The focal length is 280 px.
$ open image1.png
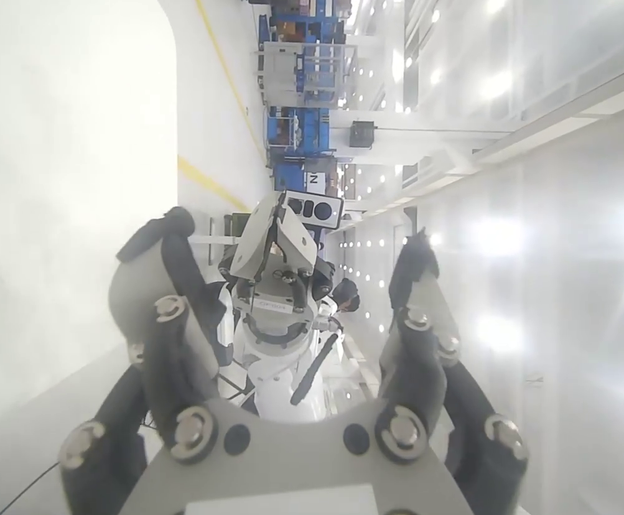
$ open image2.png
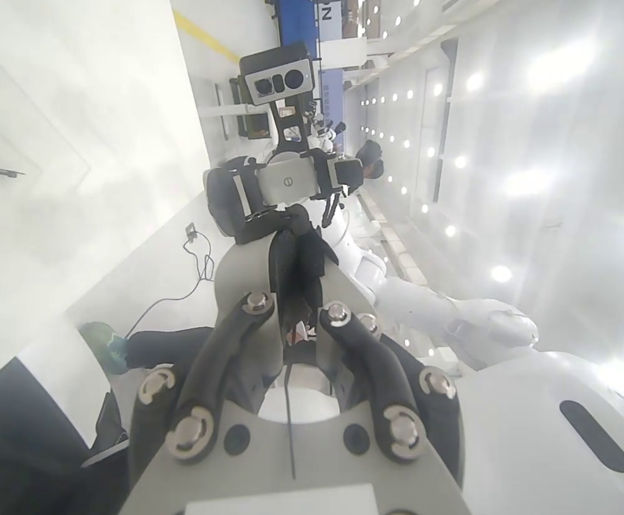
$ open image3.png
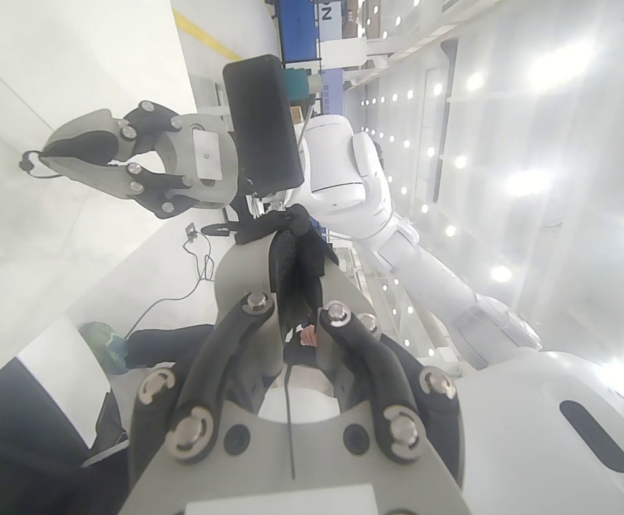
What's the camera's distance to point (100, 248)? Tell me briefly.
Depth: 0.31 m.

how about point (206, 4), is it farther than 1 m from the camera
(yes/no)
yes

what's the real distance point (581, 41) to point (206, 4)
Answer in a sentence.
My estimate is 4.76 m.

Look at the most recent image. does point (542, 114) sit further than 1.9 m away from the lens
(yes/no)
yes

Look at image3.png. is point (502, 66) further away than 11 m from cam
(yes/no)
no

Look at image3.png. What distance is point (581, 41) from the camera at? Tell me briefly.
Estimated at 3.63 m.

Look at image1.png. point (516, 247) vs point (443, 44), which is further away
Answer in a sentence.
Point (443, 44) lies farther out.

